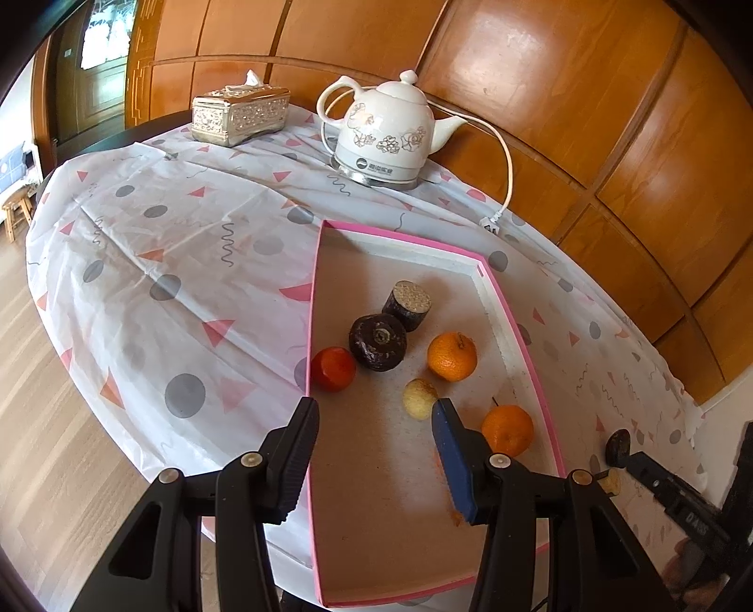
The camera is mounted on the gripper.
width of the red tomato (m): 0.026
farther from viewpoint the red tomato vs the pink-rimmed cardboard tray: pink-rimmed cardboard tray
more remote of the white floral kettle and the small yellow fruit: white floral kettle
